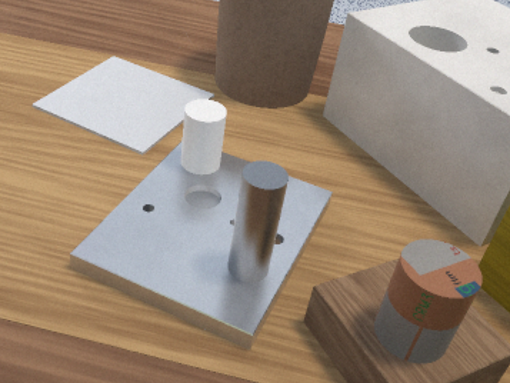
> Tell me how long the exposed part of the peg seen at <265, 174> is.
5.5 cm.
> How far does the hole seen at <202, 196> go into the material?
0.4 cm.
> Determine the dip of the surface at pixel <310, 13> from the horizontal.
88 degrees.
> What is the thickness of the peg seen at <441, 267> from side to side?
2.9 cm.
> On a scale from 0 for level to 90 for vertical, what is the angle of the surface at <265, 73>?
87 degrees.
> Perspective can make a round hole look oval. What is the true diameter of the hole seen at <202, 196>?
1.9 cm.
